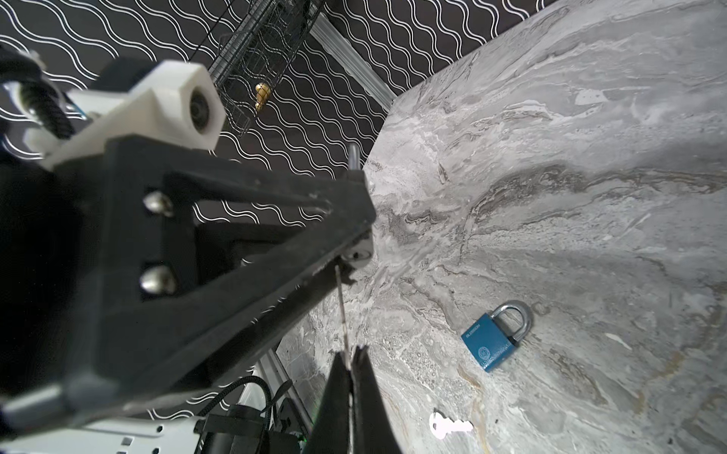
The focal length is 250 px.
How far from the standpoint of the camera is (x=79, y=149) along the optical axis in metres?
0.09

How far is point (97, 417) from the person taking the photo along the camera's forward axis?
50 mm

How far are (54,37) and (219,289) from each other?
2.193ft

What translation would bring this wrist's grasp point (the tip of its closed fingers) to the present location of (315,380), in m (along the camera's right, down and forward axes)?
(-0.057, 0.199, 0.327)

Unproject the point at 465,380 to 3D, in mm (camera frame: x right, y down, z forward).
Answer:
(113, 146, 248)

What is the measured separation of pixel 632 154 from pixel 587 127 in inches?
2.19

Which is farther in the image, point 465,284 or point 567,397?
point 465,284

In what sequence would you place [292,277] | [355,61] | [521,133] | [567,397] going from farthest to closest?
[355,61] → [521,133] → [567,397] → [292,277]

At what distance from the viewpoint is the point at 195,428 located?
0.927 feet

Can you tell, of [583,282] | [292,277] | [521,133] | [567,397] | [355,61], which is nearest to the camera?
[292,277]

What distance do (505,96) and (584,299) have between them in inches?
11.96

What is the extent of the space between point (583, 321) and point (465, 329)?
0.10 meters

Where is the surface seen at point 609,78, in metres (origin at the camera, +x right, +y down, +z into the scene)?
(0.284, -0.146, 0.279)

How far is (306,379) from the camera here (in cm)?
44.1

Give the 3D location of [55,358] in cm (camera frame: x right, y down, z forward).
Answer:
(-5.5, 2.4, 4.8)

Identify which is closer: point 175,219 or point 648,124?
point 175,219

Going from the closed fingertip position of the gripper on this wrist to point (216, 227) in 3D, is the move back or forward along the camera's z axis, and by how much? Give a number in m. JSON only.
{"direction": "forward", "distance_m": 0.025}

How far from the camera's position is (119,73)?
11.7cm

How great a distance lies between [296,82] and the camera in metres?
0.66

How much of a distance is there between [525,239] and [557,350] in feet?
0.34

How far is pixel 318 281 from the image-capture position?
11.0cm

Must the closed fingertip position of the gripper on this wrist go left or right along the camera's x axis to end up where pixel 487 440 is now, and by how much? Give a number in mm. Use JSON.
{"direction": "right", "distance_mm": 117}

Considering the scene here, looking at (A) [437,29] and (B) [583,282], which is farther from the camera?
(A) [437,29]

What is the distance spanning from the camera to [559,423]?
0.612ft

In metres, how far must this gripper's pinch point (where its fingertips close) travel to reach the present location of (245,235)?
0.07

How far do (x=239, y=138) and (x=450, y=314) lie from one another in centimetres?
55.2

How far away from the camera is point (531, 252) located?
10.10 inches
